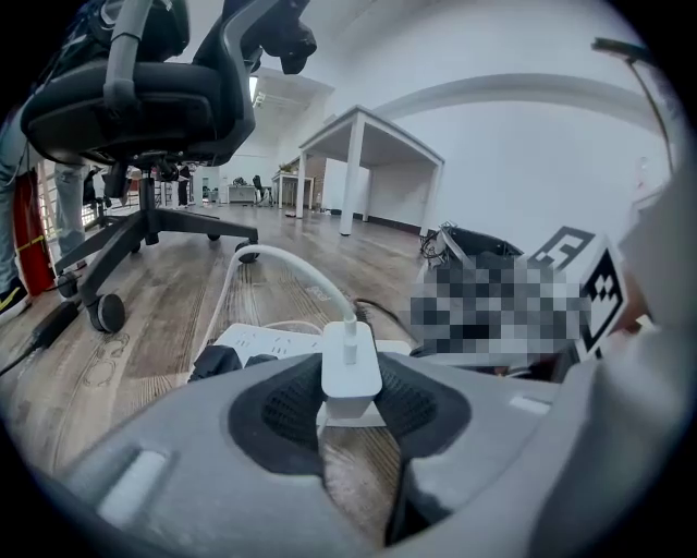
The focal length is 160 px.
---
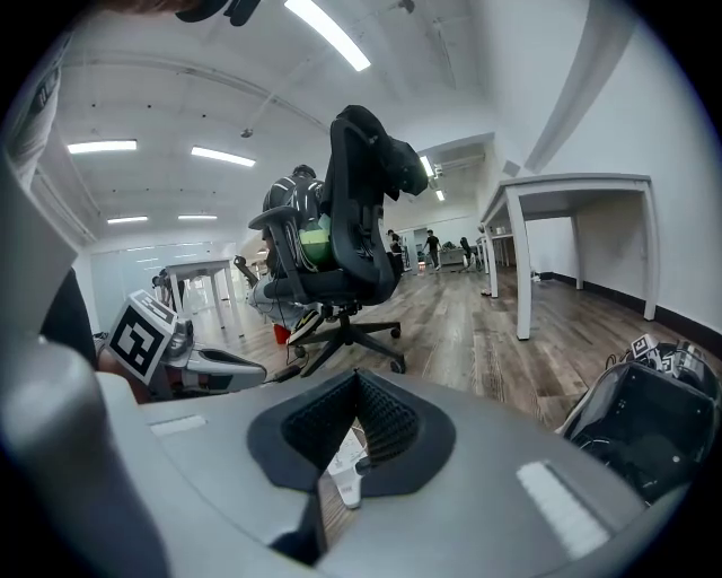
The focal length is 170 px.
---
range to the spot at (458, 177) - 425.9 centimeters
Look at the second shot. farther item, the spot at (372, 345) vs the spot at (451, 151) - The spot at (451, 151)
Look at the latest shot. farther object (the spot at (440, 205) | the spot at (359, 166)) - The spot at (440, 205)
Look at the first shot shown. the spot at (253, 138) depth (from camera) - 409.2 centimeters
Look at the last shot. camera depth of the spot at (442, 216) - 486.1 centimeters
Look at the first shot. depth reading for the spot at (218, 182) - 427.3 centimeters
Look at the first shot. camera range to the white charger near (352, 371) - 8.2 centimeters
